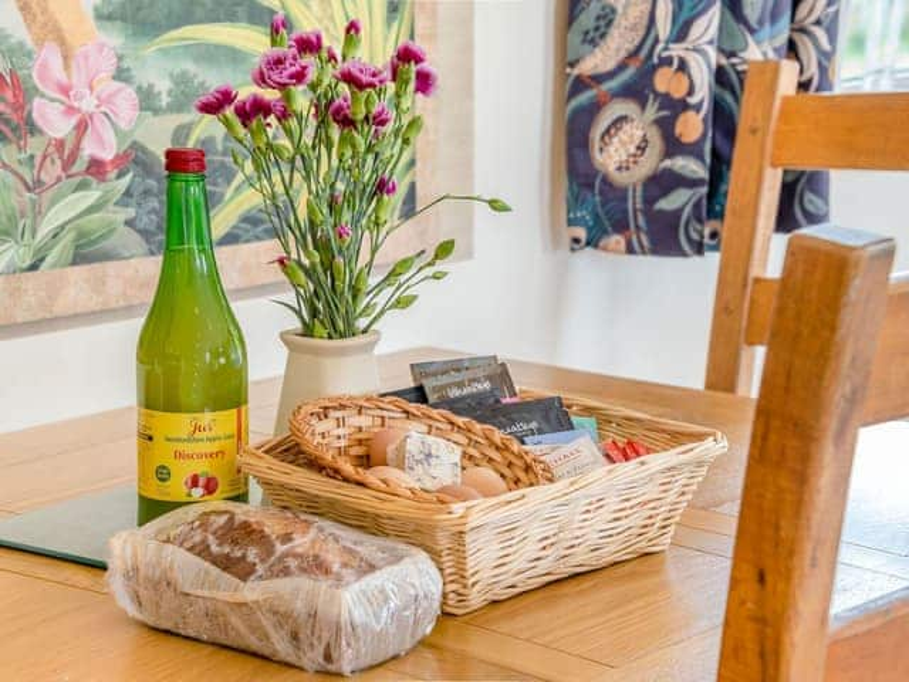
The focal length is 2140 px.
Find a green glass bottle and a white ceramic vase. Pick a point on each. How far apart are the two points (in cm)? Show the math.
Green glass bottle: at (191, 363), depth ≈ 167.8 cm
White ceramic vase: at (325, 370), depth ≈ 177.9 cm
Gap in the image plane ≈ 10.0 cm
Depth gap = 177.9 − 167.8 = 10.1 cm
Distance = √(gap in the image plane² + depth gap²) = √(10.0² + 10.1²) = 14.2 cm
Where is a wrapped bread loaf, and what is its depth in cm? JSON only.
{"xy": [276, 584], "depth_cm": 148.8}
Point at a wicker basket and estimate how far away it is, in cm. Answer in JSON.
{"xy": [517, 516], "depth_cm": 158.2}
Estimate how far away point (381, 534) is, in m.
1.592
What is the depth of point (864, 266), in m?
1.169
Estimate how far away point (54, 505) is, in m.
1.844
